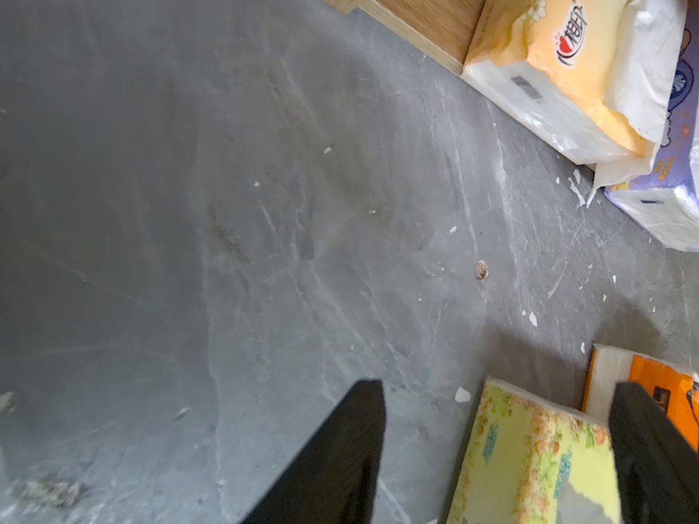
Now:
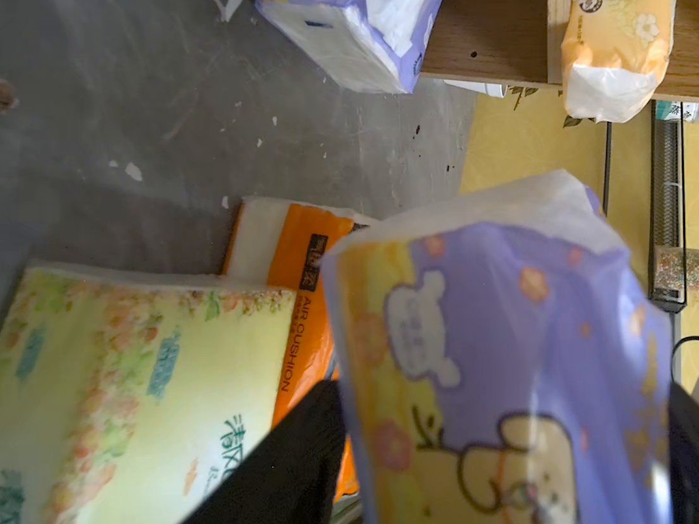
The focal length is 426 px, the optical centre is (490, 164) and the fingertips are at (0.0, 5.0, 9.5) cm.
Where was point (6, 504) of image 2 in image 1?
out of view
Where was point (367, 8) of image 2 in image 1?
[695, 186]
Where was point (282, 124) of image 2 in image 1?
[620, 281]
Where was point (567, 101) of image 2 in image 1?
out of view
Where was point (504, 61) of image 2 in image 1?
out of view
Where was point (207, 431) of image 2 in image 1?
out of view
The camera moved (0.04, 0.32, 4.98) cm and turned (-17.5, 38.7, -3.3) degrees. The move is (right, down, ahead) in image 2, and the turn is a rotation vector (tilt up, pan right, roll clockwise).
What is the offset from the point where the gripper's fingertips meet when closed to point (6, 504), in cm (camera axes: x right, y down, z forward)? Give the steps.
Match in image 1: out of view, so can't triangulate
Depth ≈ 12.0 cm
Right of the camera ≈ -13.7 cm
Down from the camera ≈ 9.0 cm
Offset = (right, down, depth) - fingertips = (-13.7, 9.0, 12.0) - (0.0, 5.0, 9.5) = (-13.7, 4.0, 2.5) cm
If I closed now, would that point be between the fingertips? no
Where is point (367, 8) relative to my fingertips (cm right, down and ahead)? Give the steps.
Match in image 1: (695, 186)
Lens distortion: small, but non-square pixels can throw off triangulation
Depth ≈ 18.9 cm
Right of the camera ≈ -5.4 cm
Down from the camera ≈ -6.5 cm
Offset = (right, down, depth) - fingertips = (-5.4, -6.5, 18.9) - (0.0, 5.0, 9.5) = (-5.4, -11.5, 9.4) cm
If I closed now, would that point be between the fingertips? no
